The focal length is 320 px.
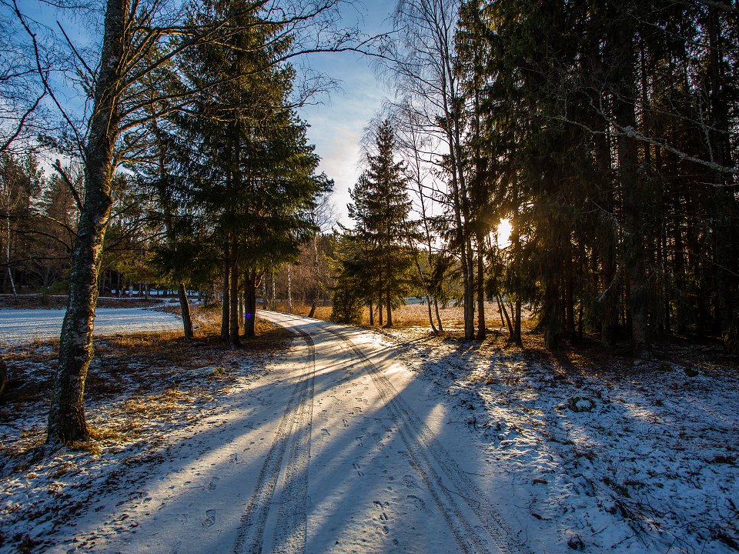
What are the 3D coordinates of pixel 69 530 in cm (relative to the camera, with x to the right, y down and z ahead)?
(-264, 225, 285)

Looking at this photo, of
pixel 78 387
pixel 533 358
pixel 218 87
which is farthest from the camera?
pixel 533 358

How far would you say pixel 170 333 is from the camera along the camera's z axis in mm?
16402

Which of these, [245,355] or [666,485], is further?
[245,355]

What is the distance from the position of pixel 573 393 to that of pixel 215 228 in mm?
11996

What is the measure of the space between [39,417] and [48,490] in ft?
9.42

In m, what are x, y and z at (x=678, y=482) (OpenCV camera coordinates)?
(3.34, 2.22, 3.32)

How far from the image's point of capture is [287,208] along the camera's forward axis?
1295 centimetres

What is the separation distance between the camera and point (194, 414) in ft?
18.7

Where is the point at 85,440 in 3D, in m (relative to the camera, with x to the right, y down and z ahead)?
(-3.88, 2.24, 4.40)

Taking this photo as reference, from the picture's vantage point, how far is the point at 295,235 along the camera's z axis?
13573mm

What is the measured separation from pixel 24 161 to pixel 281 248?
6.90 metres

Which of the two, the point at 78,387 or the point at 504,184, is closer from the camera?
the point at 78,387

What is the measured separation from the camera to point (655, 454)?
3.87 metres

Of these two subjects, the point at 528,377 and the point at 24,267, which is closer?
the point at 528,377

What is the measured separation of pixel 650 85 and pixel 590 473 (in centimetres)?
905

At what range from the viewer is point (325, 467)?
3.86 metres

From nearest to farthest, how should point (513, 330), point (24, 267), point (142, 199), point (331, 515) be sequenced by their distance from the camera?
point (331, 515) < point (142, 199) < point (513, 330) < point (24, 267)

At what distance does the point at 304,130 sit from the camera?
14032 millimetres

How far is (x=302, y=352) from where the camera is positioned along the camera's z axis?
11.4m

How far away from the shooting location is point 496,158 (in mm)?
11078

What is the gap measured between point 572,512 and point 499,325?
1983cm

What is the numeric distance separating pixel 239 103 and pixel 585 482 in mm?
7472
